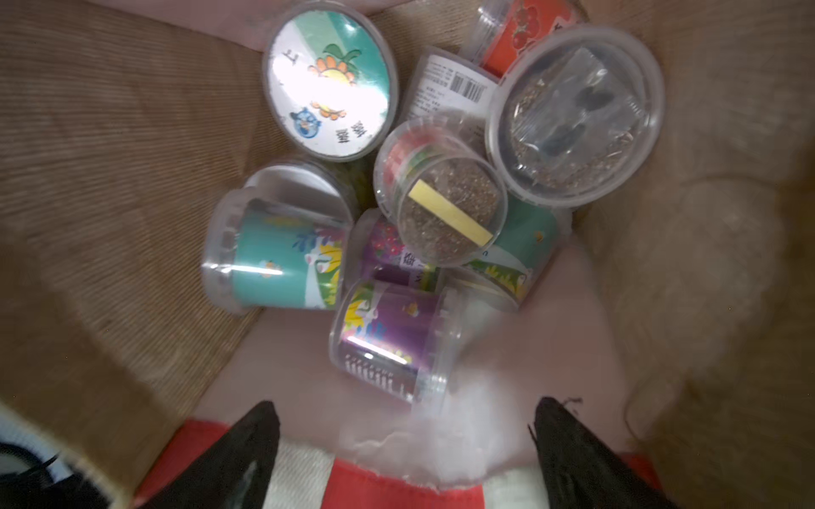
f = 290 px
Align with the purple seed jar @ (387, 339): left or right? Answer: left
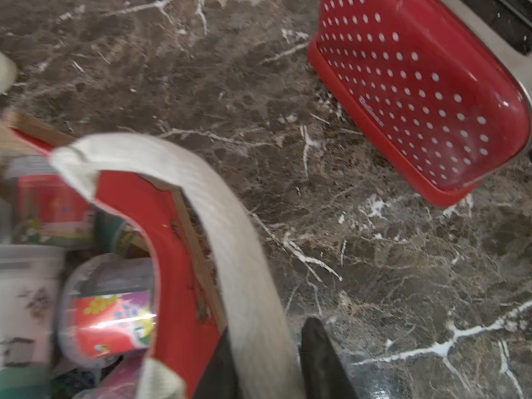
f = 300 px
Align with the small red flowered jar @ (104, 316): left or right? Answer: left
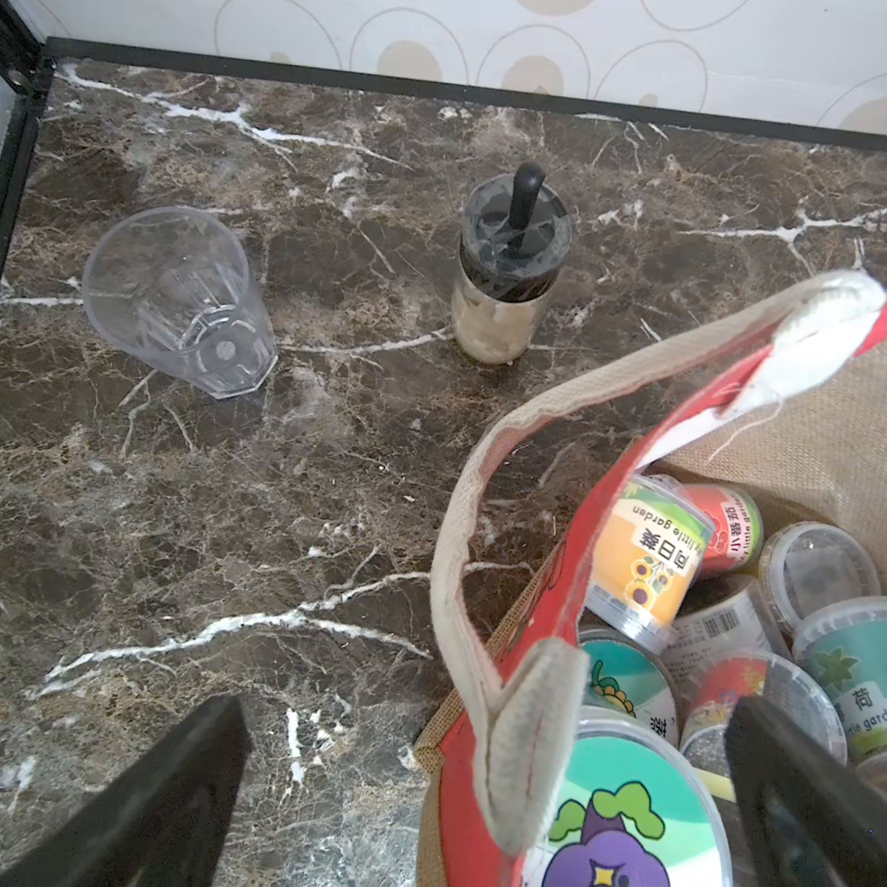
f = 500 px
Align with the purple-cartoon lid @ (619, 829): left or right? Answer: right
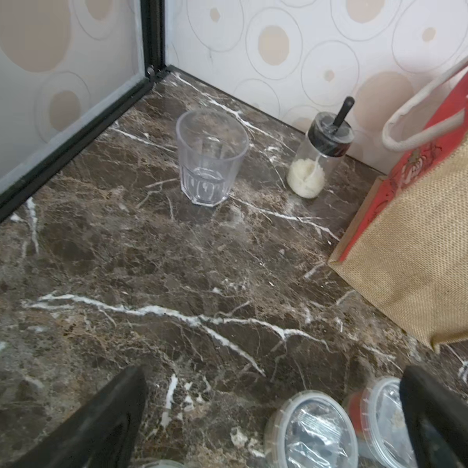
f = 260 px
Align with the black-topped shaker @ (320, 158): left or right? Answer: right
